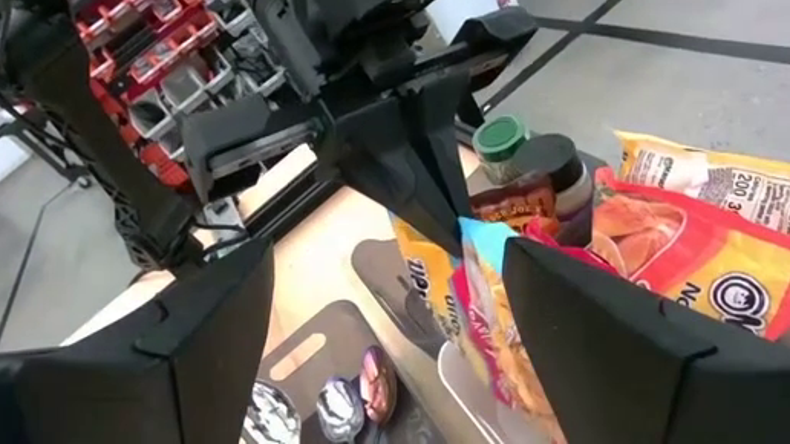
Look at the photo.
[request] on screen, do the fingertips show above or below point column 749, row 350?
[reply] In the image, the fingertips are above point column 749, row 350.
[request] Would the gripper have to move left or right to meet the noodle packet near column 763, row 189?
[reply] Right, I think.
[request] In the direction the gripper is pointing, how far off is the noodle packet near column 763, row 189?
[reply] The noodle packet near column 763, row 189 is 0.134 meters ahead.
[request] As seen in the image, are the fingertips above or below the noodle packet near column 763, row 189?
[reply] In the image, the fingertips are below the noodle packet near column 763, row 189.
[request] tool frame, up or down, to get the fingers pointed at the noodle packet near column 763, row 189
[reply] It's down.
